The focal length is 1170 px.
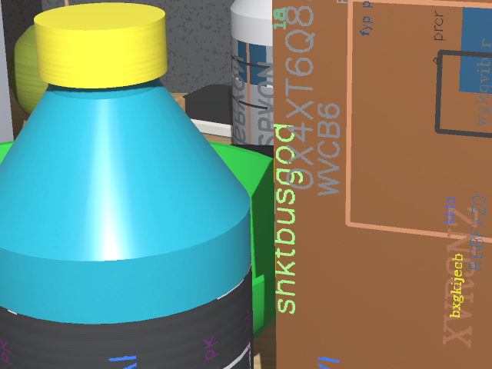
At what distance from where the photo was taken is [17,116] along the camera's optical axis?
723 mm

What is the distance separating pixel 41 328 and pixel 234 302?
45 millimetres

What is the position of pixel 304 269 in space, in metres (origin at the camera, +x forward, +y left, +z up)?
(0.285, -0.014, -0.021)

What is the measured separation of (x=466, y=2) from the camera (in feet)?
0.821

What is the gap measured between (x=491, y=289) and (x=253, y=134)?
31.7 centimetres

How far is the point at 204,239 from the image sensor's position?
0.860 feet

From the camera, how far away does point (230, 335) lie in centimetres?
27.7

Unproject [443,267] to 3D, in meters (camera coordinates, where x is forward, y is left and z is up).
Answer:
(0.273, -0.046, -0.019)

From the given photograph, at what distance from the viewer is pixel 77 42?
0.256m

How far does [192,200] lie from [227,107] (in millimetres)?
443

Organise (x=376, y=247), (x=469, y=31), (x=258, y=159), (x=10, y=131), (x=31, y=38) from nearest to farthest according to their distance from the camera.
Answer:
(x=469, y=31)
(x=376, y=247)
(x=258, y=159)
(x=10, y=131)
(x=31, y=38)

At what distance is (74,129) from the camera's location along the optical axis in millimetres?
261

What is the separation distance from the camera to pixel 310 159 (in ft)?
0.902

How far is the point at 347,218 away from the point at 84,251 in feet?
0.209

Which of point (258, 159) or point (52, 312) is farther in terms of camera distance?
point (258, 159)

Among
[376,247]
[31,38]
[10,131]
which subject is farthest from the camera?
[31,38]

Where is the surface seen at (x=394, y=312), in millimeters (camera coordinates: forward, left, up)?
(281, -36, -31)

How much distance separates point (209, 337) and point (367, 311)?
40mm

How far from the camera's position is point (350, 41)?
0.262m

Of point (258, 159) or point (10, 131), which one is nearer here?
point (258, 159)

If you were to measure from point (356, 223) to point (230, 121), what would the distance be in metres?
0.405

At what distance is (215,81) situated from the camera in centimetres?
104.9
